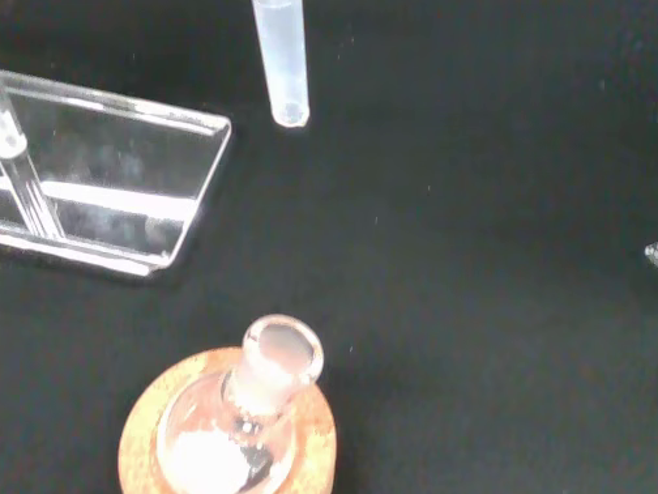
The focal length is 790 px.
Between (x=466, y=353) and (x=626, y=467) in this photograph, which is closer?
(x=626, y=467)

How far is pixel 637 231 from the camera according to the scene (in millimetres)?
396

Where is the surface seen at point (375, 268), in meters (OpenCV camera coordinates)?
(0.022, 0.010, 0.378)

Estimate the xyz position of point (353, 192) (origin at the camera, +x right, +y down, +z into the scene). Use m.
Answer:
(0.012, -0.028, 0.405)

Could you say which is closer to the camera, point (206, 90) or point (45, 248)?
point (45, 248)

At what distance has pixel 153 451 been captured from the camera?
0.950 ft

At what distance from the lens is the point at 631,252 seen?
388mm

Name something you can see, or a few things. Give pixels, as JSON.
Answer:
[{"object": "cork ring", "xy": [310, 468]}]

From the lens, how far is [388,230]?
0.39 metres

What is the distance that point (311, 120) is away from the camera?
43.3 cm

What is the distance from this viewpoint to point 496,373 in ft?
1.14

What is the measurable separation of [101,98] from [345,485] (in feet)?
0.80

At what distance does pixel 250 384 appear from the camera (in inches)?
10.01

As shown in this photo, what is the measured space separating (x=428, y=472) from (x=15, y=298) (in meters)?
0.20

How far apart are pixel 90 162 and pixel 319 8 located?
17.3cm

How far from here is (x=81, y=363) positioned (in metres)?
0.34

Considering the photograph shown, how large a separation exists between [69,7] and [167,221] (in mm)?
175

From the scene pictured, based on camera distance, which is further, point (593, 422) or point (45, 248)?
point (45, 248)
